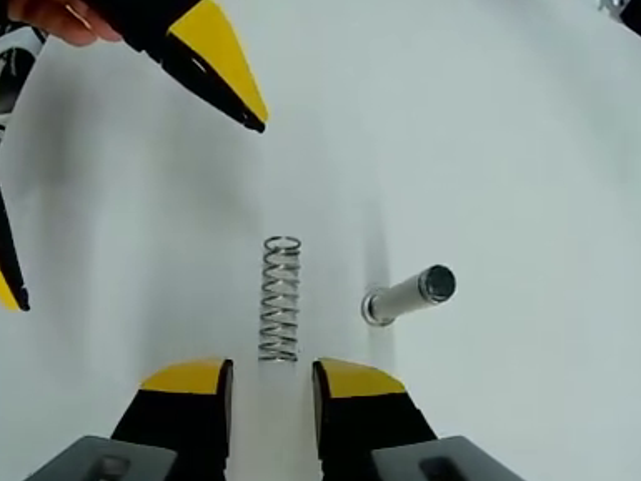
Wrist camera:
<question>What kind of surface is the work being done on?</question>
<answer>A plain white surface</answer>
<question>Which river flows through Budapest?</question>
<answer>The Danube</answer>
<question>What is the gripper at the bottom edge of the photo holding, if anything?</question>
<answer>It isn't holding anything; its jaws are open.</answer>
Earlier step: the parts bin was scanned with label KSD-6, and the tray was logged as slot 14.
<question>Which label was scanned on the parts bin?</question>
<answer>KSD-6</answer>
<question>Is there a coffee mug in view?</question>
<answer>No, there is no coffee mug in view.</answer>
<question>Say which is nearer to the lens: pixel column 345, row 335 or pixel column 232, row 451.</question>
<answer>pixel column 232, row 451</answer>
